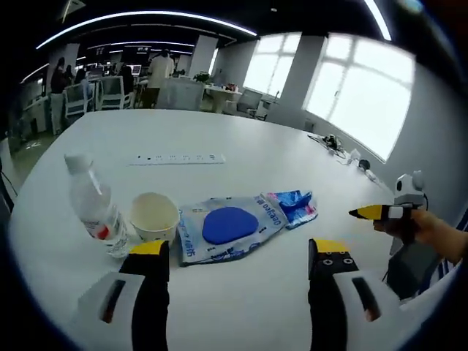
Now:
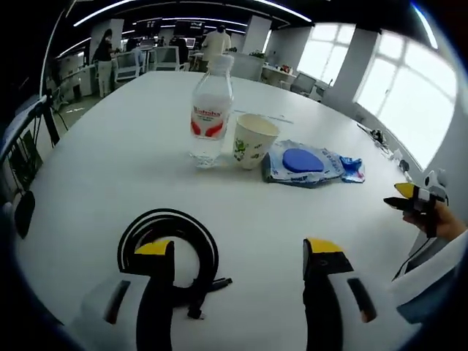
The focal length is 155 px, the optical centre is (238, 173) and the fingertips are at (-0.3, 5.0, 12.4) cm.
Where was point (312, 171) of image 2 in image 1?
[241, 237]
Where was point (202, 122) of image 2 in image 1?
[90, 229]
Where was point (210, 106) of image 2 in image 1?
[88, 217]
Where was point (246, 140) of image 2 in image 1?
[142, 234]
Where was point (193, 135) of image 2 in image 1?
[92, 237]
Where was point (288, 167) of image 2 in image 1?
[209, 241]
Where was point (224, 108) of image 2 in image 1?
[100, 216]
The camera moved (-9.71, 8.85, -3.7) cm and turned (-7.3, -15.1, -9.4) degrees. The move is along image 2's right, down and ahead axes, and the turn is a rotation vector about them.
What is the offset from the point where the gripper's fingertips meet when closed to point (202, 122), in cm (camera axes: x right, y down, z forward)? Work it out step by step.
Same point in image 1: (90, 229)
Lens distortion: too large to triangulate
Depth ≈ 19.0 cm
Right of the camera ≈ -4.7 cm
Down from the camera ≈ -6.7 cm
From the fingertips = (right, down, depth) - fingertips = (-4.7, -6.7, 19.0) - (-0.3, 5.0, 12.4) = (-4.4, -11.7, 6.6) cm
Between the fingers? no
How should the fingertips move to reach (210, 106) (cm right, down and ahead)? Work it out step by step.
Same point in image 1: (88, 217)
Lens distortion: too large to triangulate
Depth ≈ 17.5 cm
Right of the camera ≈ -3.4 cm
Down from the camera ≈ -8.3 cm
From the fingertips = (right, down, depth) - fingertips = (-3.4, -8.3, 17.5) - (-0.3, 5.0, 12.4) = (-3.1, -13.3, 5.1) cm
Between the fingers? no
